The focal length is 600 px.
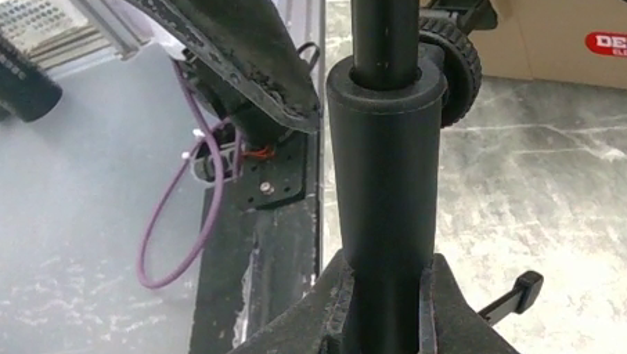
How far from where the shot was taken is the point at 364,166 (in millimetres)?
99

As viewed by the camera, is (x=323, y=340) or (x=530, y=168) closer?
(x=323, y=340)

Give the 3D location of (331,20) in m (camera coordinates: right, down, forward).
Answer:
(0.025, -0.195, 0.757)

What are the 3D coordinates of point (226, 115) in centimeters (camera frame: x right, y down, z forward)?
(-7.9, -5.8, 58.8)

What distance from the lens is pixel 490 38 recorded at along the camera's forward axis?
1.683 ft

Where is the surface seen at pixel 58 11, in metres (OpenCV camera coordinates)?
(-0.383, -0.253, 1.002)

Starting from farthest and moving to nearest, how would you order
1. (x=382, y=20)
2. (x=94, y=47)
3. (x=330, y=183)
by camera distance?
(x=94, y=47) > (x=330, y=183) > (x=382, y=20)

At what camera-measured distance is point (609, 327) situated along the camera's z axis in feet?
1.270

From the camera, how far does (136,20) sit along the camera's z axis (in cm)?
90.3

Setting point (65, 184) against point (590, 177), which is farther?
point (65, 184)

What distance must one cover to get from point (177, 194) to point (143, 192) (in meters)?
0.052

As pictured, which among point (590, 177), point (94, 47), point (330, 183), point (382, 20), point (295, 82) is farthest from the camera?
point (94, 47)

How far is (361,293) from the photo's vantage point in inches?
4.75

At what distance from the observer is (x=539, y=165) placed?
0.491 metres

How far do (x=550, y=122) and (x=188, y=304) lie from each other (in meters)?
0.368

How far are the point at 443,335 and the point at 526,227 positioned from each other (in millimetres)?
404

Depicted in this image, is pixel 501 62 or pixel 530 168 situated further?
pixel 501 62

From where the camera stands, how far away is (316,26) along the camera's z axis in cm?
75.4

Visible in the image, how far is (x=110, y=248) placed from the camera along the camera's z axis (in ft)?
2.211

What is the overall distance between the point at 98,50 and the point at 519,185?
2.313 ft

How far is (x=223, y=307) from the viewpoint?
0.553m

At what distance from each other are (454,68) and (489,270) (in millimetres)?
374

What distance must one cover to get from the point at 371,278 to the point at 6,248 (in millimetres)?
740
